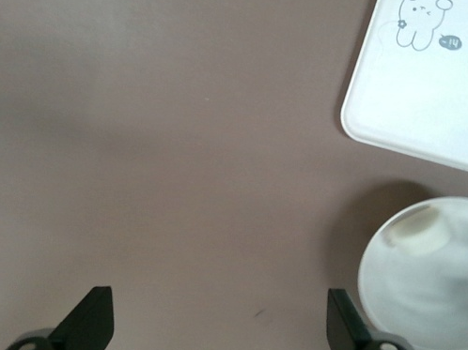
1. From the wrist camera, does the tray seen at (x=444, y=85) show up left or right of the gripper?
right
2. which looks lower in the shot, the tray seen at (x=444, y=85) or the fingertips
the fingertips
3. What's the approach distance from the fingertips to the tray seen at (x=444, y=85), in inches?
about 11.5 in
